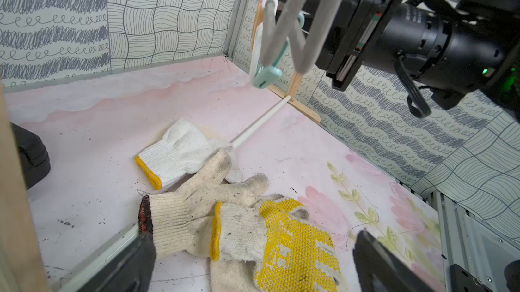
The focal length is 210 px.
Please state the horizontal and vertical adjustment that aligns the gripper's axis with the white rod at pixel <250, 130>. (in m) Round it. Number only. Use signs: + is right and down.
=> [-0.01, 0.13]
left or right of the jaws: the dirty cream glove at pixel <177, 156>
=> left
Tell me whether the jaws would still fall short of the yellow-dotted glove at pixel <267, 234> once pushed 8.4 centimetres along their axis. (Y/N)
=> Y
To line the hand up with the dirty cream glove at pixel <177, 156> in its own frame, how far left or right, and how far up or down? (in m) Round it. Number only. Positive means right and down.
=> [-0.12, 0.10]
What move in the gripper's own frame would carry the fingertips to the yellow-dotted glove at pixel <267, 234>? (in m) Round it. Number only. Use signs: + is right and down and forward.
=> [0.02, 0.15, 0.12]
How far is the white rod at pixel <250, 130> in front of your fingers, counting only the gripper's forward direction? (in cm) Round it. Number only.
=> 35
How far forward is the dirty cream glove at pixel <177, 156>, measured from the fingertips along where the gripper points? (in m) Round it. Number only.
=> 0.21
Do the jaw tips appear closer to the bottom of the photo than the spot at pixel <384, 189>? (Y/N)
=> Y
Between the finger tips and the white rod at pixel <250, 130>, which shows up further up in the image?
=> the white rod at pixel <250, 130>
